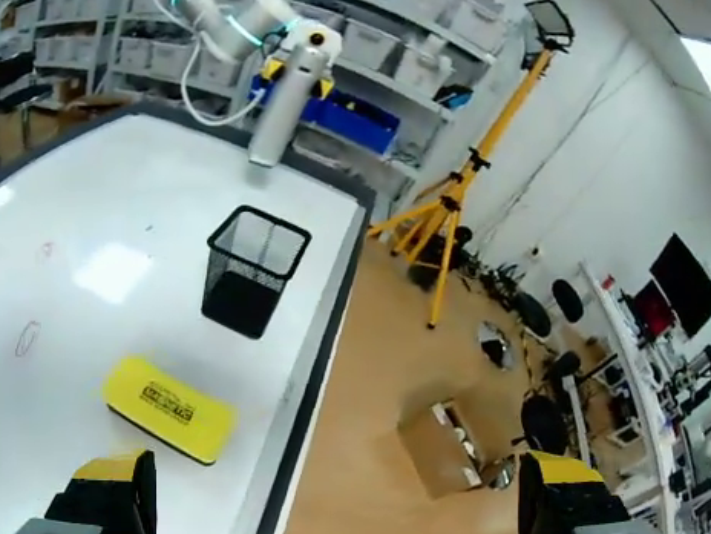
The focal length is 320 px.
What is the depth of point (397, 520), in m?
1.003
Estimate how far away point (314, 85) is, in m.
0.333
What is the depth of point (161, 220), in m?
0.370
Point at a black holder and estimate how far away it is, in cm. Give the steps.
Position in the image: (256, 249)
Edges: (218, 323), (271, 215)
Apparent size = √((271 - 218)² + (323 - 215)²) = 120 px
True size ≈ 12.0 cm
Distance from the camera = focal length · true size / apparent size = 320 · 12.0 / 120 = 32.0 cm
